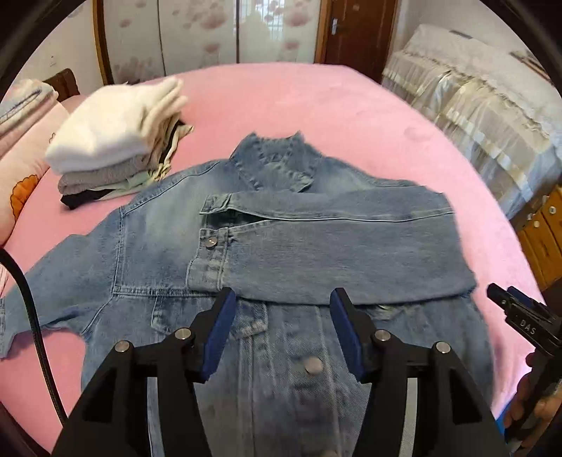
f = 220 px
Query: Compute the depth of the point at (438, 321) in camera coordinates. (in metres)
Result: I'd estimate 0.209 metres.
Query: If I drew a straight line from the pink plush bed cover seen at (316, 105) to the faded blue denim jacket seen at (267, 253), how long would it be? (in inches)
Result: Just about 20.6 inches.
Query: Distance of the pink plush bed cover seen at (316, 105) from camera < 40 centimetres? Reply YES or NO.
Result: NO
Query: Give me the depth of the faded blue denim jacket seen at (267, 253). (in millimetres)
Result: Depth: 253 millimetres.
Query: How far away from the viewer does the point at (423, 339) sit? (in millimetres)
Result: About 198 millimetres from the camera.
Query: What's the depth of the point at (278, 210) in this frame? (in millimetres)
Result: It's about 284 millimetres away.
